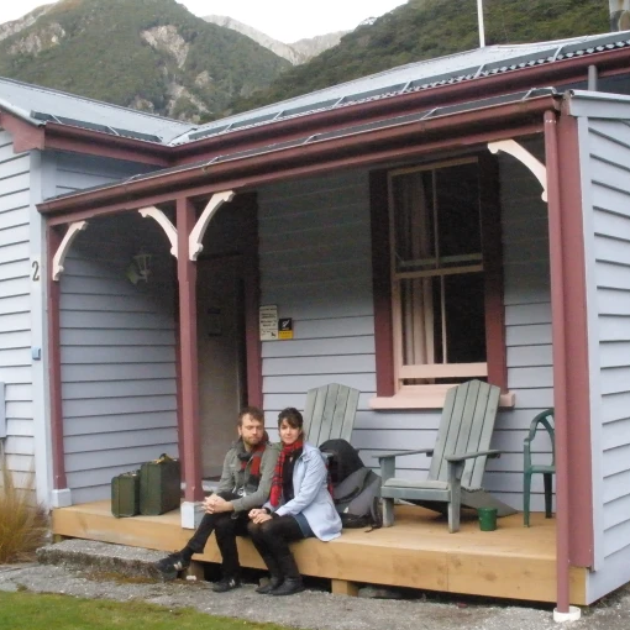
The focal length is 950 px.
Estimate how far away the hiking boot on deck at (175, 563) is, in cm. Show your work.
Opposite edges: (159, 574), (190, 556)
Physical size ≈ 23.8 cm
Apparent size = √((190 - 159)² + (574 - 556)²) = 36 px
Depth = focal length · physical size / apparent size = 950 · 23.8 / 36 = 628.1 cm
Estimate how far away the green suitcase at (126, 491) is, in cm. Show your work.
Opposite edges: (125, 472), (125, 517)
Physical size ≈ 33.9 cm
Apparent size = 517 - 472 = 45 px
Depth = focal length · physical size / apparent size = 950 · 33.9 / 45 = 715.7 cm
